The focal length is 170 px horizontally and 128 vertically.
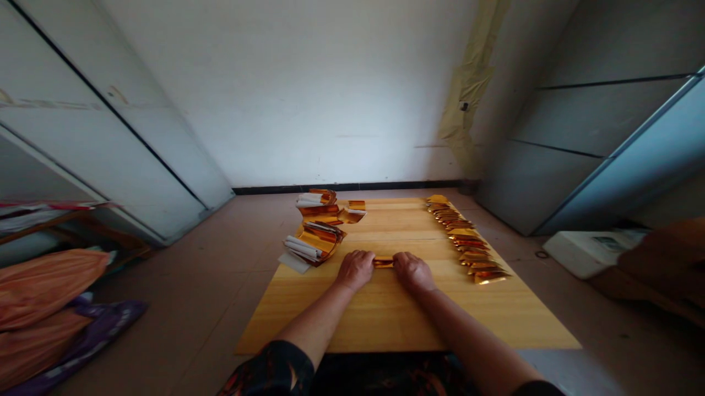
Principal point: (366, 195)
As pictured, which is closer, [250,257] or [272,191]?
[250,257]

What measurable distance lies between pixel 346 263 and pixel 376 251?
120mm

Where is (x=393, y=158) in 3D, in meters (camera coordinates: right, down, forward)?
(0.250, -0.449, 1.593)

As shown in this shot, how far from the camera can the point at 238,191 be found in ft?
6.254

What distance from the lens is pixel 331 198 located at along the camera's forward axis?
71.4 cm

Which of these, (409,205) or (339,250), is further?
(409,205)

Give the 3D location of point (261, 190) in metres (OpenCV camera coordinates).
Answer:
(-1.164, -0.080, 1.926)

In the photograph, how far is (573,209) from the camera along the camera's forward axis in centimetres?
100.6

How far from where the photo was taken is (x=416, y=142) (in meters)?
1.511

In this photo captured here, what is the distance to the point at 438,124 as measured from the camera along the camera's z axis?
1.435 m

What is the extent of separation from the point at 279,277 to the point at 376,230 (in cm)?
31.5

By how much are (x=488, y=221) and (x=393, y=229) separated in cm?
118.4

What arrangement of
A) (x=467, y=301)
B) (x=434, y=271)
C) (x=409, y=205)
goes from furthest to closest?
(x=409, y=205)
(x=434, y=271)
(x=467, y=301)

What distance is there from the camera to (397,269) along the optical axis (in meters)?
0.410

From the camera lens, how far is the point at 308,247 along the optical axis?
0.442 metres

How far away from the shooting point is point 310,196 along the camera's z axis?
64.0 cm

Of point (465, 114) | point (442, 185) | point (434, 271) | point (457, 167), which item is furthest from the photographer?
point (442, 185)

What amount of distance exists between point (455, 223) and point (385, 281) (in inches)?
13.52

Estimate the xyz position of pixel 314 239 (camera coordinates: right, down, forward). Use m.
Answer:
(-0.156, 0.177, 0.528)

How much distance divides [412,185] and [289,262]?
1.670 meters

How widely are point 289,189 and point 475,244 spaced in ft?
6.302

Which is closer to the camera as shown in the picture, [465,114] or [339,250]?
[339,250]

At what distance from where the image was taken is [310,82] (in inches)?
50.46
